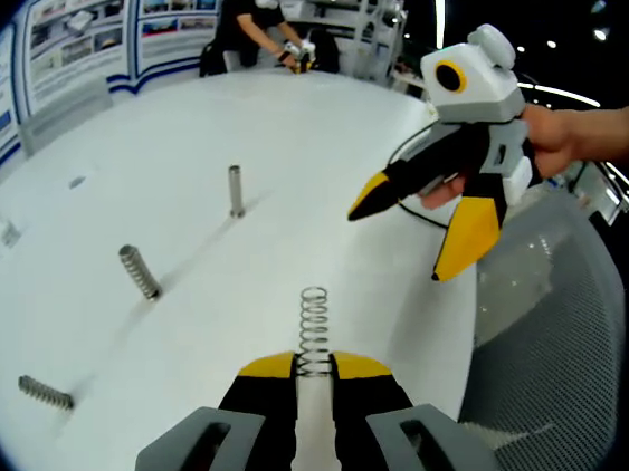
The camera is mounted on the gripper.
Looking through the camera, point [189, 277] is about 18.2 cm away.
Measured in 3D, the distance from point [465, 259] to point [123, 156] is 49.0 cm.
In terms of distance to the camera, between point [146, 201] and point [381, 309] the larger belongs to point [146, 201].
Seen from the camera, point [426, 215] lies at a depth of 30.1 cm.
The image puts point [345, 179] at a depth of 32.9 cm.
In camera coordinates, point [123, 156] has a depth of 30.7 cm.
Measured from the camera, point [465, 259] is 9.7 cm away.
